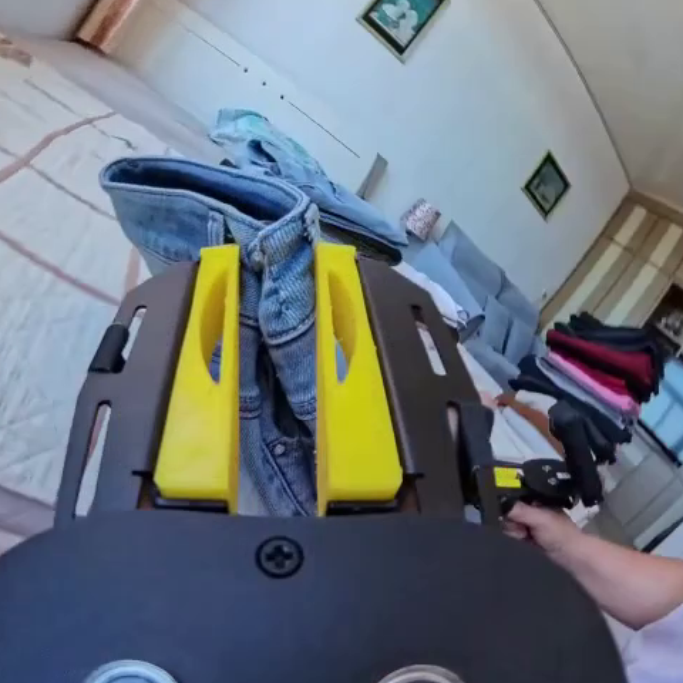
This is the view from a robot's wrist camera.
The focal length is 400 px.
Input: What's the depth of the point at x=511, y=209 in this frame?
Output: Roughly 3.72 metres
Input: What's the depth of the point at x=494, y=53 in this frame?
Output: Roughly 2.64 metres
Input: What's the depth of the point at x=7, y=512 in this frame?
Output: Roughly 0.24 metres
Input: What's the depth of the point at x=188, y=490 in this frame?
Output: Roughly 0.07 metres
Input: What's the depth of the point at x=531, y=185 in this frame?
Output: Roughly 3.62 metres
